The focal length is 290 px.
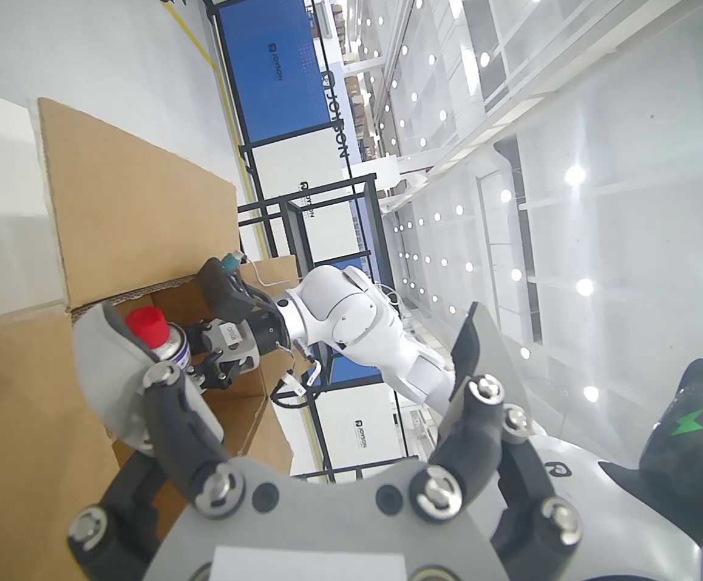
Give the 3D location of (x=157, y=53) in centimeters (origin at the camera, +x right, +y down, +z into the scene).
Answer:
(-123.7, -152.3, 168.2)

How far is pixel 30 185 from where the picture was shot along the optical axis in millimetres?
268

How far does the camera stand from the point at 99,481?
0.144m

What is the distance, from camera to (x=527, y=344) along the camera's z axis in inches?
194.10

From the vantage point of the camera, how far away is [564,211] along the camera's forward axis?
3.975 metres

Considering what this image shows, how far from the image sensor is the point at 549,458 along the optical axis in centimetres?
44.8

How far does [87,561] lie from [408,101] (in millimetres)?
7119

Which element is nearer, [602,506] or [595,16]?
[602,506]

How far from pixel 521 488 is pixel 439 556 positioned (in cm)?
3.5

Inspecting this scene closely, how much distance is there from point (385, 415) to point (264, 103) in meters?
3.566

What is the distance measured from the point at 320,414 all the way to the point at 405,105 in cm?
606.4

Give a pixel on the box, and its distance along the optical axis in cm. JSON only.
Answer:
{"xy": [115, 199], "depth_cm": 18.0}

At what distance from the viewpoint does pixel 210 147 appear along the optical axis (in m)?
2.281

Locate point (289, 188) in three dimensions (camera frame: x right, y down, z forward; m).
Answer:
(-0.650, -1.080, 3.031)

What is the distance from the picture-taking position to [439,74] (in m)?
4.927

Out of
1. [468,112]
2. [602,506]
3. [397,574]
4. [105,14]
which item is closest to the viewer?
[397,574]

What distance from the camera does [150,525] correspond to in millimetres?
69
